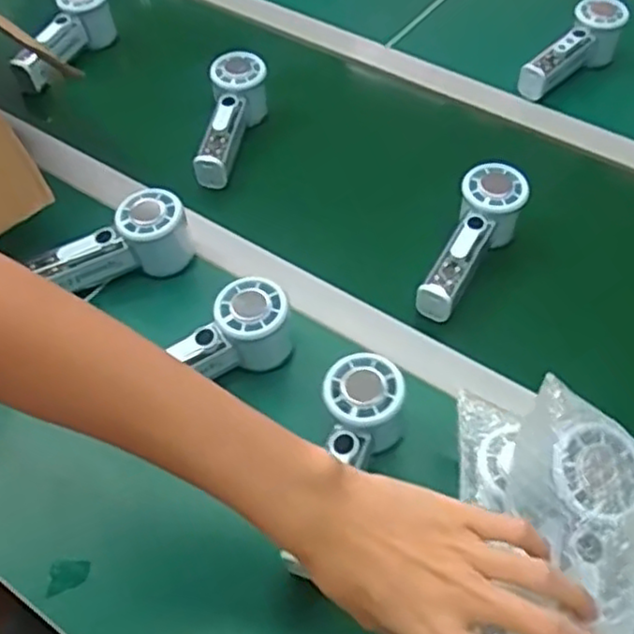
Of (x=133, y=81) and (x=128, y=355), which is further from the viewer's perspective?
(x=133, y=81)

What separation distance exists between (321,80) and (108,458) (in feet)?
1.63

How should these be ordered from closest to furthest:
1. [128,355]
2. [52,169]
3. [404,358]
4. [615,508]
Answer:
[128,355] → [615,508] → [404,358] → [52,169]

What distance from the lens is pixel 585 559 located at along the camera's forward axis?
0.39 m

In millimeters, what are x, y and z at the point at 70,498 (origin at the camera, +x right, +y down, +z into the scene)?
(-184, 136, 533)

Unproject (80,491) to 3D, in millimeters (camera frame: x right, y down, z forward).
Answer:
(-177, 130, 534)

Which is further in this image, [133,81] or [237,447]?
[133,81]

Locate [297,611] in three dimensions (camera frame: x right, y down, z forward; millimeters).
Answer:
(-13, 201, 487)

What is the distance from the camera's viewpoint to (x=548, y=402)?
0.41 metres

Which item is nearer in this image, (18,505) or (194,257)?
(18,505)

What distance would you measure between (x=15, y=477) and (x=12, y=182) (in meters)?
0.25

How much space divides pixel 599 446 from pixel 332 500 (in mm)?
158

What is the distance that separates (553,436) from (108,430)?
0.24m

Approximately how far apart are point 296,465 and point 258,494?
0.95 inches

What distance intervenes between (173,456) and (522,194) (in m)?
0.41

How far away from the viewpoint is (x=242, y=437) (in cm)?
35.9

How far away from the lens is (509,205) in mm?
618

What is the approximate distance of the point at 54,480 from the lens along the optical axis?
534 millimetres

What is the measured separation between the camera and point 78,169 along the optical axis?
73.0 centimetres

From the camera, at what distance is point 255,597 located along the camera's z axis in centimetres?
50.2

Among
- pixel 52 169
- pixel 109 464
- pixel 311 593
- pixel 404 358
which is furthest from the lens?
pixel 52 169

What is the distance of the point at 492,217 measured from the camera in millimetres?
624

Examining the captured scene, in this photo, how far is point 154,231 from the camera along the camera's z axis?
0.60m
